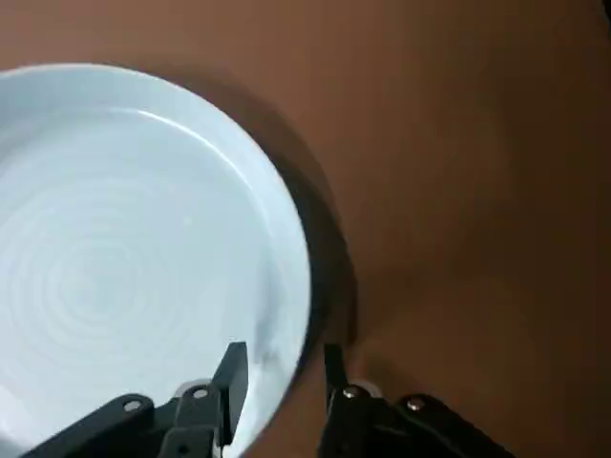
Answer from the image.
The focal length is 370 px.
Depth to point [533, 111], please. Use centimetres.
19.3 cm
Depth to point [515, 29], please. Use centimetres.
19.5 cm
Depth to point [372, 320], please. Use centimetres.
17.5 cm
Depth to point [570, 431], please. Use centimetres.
18.2 cm
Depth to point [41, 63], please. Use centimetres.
16.6 cm
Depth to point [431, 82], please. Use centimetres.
18.8 cm
